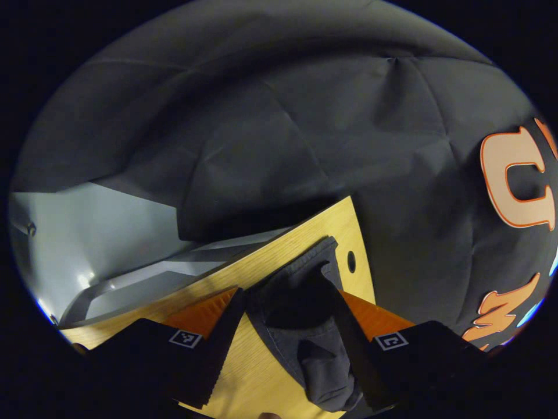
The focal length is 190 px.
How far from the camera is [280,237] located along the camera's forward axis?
0.214 m

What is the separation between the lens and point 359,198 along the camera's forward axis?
20.56 inches

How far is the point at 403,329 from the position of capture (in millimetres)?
64

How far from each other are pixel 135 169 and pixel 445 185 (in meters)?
1.025

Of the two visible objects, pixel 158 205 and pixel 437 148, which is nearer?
pixel 437 148

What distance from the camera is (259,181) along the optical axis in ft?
1.919

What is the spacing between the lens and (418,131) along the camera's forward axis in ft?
1.120

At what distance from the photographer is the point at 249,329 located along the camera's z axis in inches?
5.41

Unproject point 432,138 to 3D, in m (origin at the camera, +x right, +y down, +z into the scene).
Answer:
(0.393, -0.213, 0.324)

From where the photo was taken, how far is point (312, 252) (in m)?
0.245

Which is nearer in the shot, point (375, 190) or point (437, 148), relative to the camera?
point (437, 148)

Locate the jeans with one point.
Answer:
(311, 326)

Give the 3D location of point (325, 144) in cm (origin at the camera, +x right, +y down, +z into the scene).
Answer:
(12.8, -21.0, 48.3)

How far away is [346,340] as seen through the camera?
8.4 cm

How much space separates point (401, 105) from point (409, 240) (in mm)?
424

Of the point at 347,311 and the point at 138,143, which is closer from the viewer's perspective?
the point at 347,311

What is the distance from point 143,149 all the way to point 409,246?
3.010 ft

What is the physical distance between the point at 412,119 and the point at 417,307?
2.136 feet
